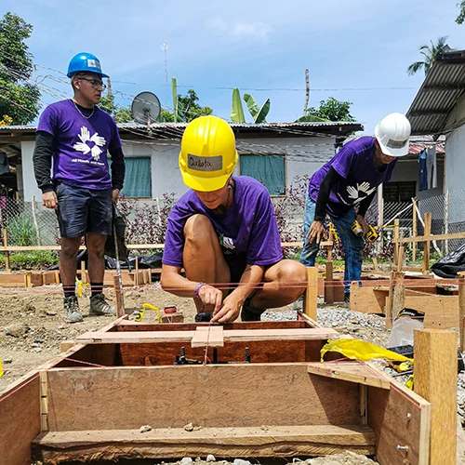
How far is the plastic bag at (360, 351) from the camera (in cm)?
170.9
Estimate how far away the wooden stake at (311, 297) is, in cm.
254.1
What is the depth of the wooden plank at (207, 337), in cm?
172.5
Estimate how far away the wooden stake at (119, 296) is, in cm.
337.2
